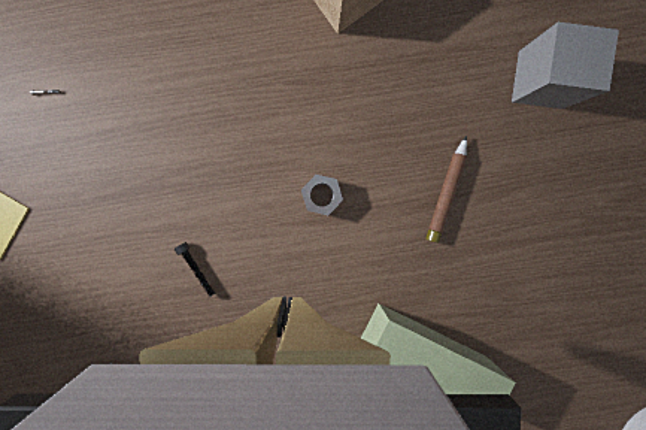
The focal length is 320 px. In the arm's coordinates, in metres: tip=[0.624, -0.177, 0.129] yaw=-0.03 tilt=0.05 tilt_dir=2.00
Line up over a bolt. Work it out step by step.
Bolt: pixel (194, 268)
Going straight down, the gripper lands at: (299, 259)
Offset right in the image ≈ -0.094 m
Offset up in the image ≈ -0.008 m
Image right, in the arm's axes = (cos(yaw), sin(yaw)) = (cos(-0.03), sin(-0.03)) = (1.000, -0.030)
Image up, in the arm's axes = (-sin(yaw), cos(yaw)) = (0.030, 1.000)
Move = offset right · image right + offset up · image up = -0.094 · (1.000, -0.030) + (-0.008) · (0.030, 1.000) = (-0.094, -0.005) m
Target = tip + move = (0.624, -0.177) + (-0.094, -0.005) = (0.530, -0.182) m
Length of the move = √((-0.094)² + (-0.005)²) = 0.094 m
Lined up to begin with (within 0.02 m)? 0.094 ≥ 0.02, so no
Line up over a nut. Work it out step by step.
Nut: pixel (327, 181)
Going straight down, the gripper lands at: (299, 259)
Offset right in the image ≈ 0.024 m
Offset up in the image ≈ 0.071 m
Image right, in the arm's axes = (cos(yaw), sin(yaw)) = (cos(-0.03), sin(-0.03)) = (1.000, -0.030)
Image up, in the arm's axes = (-sin(yaw), cos(yaw)) = (0.030, 1.000)
Move = offset right · image right + offset up · image up = 0.024 · (1.000, -0.030) + 0.071 · (0.030, 1.000) = (0.026, 0.070) m
Target = tip + move = (0.624, -0.177) + (0.026, 0.070) = (0.650, -0.107) m
Length of the move = √(0.026² + 0.070²) = 0.075 m
Lined up to begin with (within 0.02 m)? 0.075 ≥ 0.02, so no
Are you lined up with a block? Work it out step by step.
Block: pixel (434, 354)
Going straight down, the gripper lands at: (299, 259)
Offset right in the image ≈ 0.109 m
Offset up in the image ≈ -0.066 m
Image right, in the arm's axes = (cos(yaw), sin(yaw)) = (cos(-0.03), sin(-0.03)) = (1.000, -0.030)
Image up, in the arm's axes = (-sin(yaw), cos(yaw)) = (0.030, 1.000)
Move = offset right · image right + offset up · image up = 0.109 · (1.000, -0.030) + (-0.066) · (0.030, 1.000) = (0.107, -0.069) m
Target = tip + move = (0.624, -0.177) + (0.107, -0.069) = (0.731, -0.246) m
Length of the move = √(0.107² + (-0.069)²) = 0.127 m
Lined up (within 0.02 m)? 0.127 ≥ 0.02, so no
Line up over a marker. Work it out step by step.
Marker: pixel (448, 193)
Going straight down, the gripper lands at: (299, 259)
Offset right in the image ≈ 0.129 m
Offset up in the image ≈ 0.062 m
Image right, in the arm's axes = (cos(yaw), sin(yaw)) = (cos(-0.03), sin(-0.03)) = (1.000, -0.030)
Image up, in the arm's axes = (-sin(yaw), cos(yaw)) = (0.030, 1.000)
Move = offset right · image right + offset up · image up = 0.129 · (1.000, -0.030) + 0.062 · (0.030, 1.000) = (0.131, 0.058) m
Target = tip + move = (0.624, -0.177) + (0.131, 0.058) = (0.755, -0.119) m
Length of the move = √(0.131² + 0.058²) = 0.143 m
Lined up to begin with (within 0.02 m)? 0.143 ≥ 0.02, so no
